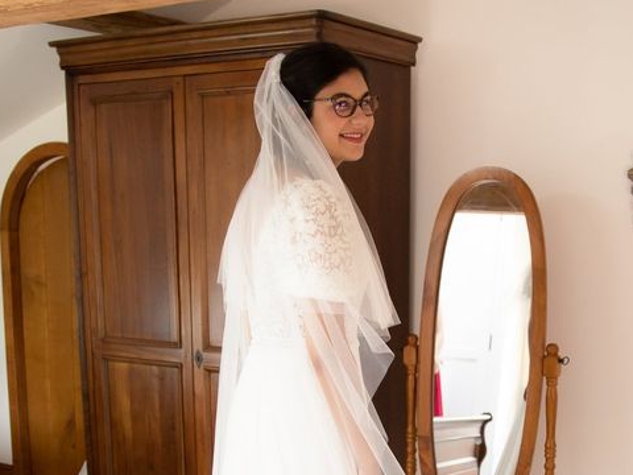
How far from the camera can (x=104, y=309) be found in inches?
111

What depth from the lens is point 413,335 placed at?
2.46 metres

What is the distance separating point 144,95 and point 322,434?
134cm

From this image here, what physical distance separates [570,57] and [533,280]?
750 millimetres

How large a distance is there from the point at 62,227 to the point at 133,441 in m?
1.44

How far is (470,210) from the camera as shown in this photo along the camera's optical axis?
2.42 meters

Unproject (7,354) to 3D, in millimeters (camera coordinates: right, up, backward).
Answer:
(-1541, -581, -3967)

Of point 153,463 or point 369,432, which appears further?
point 153,463

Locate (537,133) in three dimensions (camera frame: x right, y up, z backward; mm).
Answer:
(716, 336, -2586)

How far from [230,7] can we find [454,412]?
1.80 meters

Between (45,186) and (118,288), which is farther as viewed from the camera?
(45,186)

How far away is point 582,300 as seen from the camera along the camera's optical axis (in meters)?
2.55

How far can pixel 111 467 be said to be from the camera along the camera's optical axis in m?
2.85

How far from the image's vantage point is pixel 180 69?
2.55 m

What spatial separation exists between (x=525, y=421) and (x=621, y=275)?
0.58m

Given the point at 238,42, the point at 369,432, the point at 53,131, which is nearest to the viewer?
the point at 369,432

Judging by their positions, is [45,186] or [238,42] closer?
[238,42]

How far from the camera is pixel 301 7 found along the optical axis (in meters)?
2.98

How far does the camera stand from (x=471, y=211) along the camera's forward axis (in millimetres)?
2419

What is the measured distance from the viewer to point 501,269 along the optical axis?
240 centimetres

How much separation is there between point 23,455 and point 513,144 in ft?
9.39

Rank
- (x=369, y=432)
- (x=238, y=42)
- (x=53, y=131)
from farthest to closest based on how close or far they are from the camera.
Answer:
1. (x=53, y=131)
2. (x=238, y=42)
3. (x=369, y=432)

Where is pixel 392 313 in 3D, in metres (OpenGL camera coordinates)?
(0.22, -0.22, -2.34)
